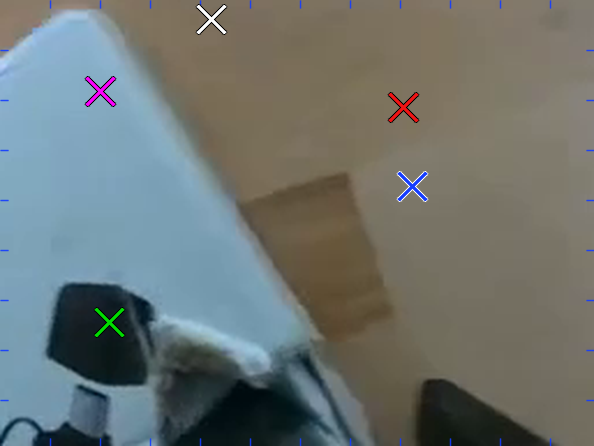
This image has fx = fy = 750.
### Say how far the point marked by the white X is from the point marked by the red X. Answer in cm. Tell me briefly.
About 2.6cm apart.

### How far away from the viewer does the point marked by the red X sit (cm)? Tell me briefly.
I'd say 9.4cm.

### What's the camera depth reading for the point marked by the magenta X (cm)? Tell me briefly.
Its depth is about 9.3cm.

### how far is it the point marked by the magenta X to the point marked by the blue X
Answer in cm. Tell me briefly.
Around 4.1cm.

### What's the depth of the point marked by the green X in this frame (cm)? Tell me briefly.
It's 9.7cm away.

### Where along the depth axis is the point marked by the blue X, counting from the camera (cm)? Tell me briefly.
It's about 9.5cm away.

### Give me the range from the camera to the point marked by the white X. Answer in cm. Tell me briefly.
About 9.5cm.

